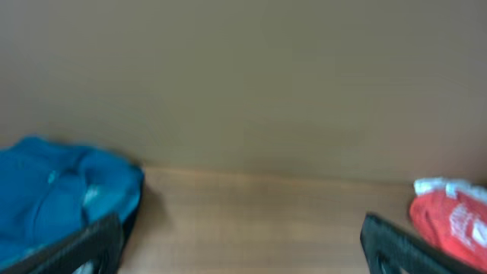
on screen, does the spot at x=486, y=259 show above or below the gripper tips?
In the image, the spot at x=486, y=259 is below the gripper tips.
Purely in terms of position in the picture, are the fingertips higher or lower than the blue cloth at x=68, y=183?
The fingertips are lower in the picture.
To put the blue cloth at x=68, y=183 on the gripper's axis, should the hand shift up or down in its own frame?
In gripper coordinates, pointing straight at the blue cloth at x=68, y=183 requires the gripper to move down.
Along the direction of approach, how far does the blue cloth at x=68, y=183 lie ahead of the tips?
Along where the gripper points, the separation between its tips and the blue cloth is 270 mm.
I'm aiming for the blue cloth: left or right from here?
In the photo, the blue cloth is found to the left of the gripper.
